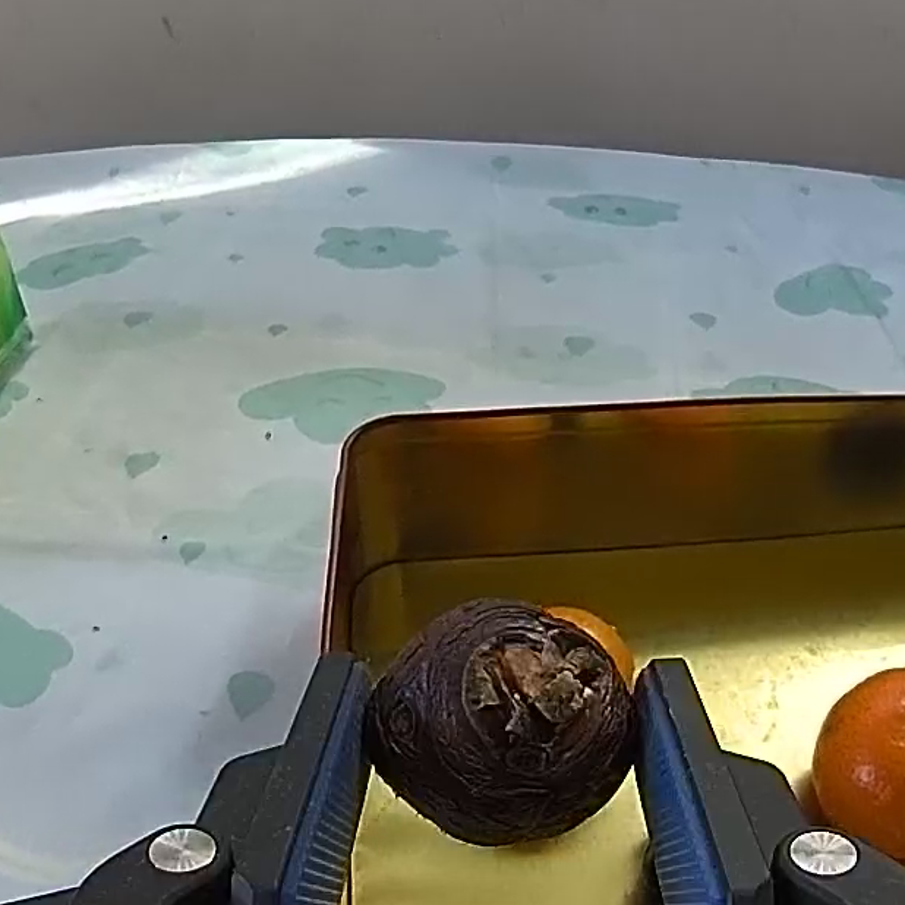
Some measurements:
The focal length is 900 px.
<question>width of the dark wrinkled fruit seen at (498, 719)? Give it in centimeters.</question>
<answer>3.3 centimetres.</answer>
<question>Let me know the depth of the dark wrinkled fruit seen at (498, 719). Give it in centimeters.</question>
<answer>10.7 centimetres.</answer>
